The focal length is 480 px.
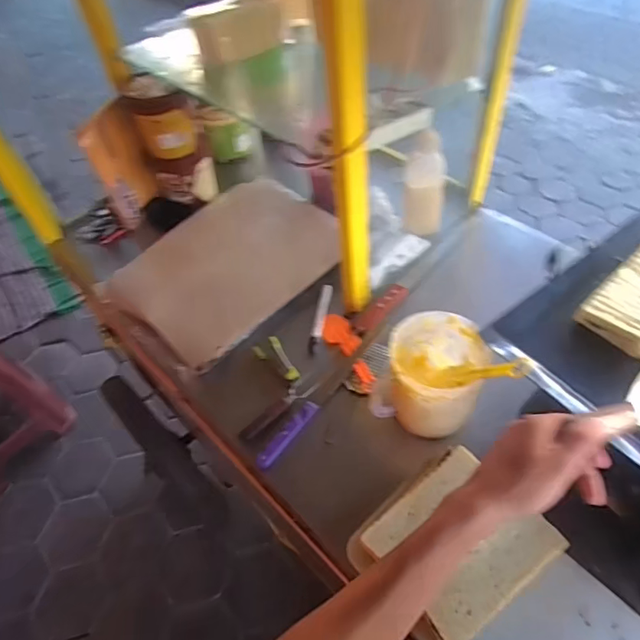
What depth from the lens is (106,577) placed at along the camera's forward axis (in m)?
1.33

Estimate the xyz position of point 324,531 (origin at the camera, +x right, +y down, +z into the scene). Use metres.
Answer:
(0.006, 0.294, 0.672)

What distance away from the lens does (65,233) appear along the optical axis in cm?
102.1

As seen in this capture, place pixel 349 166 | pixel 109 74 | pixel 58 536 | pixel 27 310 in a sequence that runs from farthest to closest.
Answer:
pixel 27 310 → pixel 58 536 → pixel 109 74 → pixel 349 166

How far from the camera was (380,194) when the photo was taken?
3.226ft

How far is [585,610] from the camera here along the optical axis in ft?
1.82

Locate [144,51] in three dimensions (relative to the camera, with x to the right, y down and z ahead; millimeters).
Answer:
(-340, -520, 938)

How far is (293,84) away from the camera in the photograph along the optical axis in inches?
40.27

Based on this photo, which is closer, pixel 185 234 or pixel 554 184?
pixel 185 234

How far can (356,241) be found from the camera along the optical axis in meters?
0.71

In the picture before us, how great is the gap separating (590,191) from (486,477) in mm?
2383

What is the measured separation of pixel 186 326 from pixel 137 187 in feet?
1.17

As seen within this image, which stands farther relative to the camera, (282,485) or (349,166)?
(282,485)

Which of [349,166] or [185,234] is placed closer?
[349,166]

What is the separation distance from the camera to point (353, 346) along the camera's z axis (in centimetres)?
79.3

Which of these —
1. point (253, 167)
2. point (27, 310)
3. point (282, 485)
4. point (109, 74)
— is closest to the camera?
point (282, 485)

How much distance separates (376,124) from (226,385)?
46.7 cm

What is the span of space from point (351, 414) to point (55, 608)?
1.12 metres

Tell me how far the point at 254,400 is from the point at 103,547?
0.91m

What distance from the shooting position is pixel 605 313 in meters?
0.59

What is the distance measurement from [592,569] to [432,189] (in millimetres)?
618

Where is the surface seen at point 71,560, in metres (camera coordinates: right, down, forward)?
(-0.697, 0.675, 1.358)

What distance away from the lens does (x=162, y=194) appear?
40.99 inches
